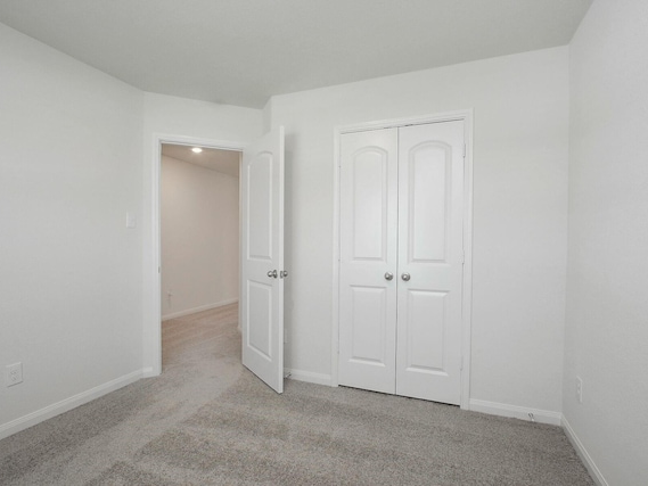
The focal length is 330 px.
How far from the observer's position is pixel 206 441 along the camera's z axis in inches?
73.0

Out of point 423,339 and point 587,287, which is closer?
point 587,287

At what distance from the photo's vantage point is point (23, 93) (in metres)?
1.95

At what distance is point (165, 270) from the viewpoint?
4.74 meters

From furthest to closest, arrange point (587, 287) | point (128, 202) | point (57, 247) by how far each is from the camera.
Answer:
point (128, 202)
point (57, 247)
point (587, 287)

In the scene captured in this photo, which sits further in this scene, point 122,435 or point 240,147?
point 240,147

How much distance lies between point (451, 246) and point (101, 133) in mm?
2688

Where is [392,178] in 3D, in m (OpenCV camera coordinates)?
(0.50, -0.48, 2.47)

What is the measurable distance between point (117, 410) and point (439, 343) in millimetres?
2255

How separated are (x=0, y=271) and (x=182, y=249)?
10.7ft

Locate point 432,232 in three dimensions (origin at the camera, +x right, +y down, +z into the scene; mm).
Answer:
(764, -74, 2385)

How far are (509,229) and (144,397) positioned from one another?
2814 millimetres

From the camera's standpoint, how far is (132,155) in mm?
2653

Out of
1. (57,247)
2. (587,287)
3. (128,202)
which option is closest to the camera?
(587,287)

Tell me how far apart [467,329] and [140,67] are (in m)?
2.96

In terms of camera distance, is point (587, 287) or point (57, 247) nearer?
point (587, 287)

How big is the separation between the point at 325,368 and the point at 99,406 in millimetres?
1632

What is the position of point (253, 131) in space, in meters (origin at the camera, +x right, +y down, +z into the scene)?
(-0.67, -1.05, 3.09)

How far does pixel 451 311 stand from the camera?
2.34 metres

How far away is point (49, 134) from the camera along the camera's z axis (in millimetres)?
2087

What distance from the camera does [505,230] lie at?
223 centimetres

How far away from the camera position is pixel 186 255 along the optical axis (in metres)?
5.15

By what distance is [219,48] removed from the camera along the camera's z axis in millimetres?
2126
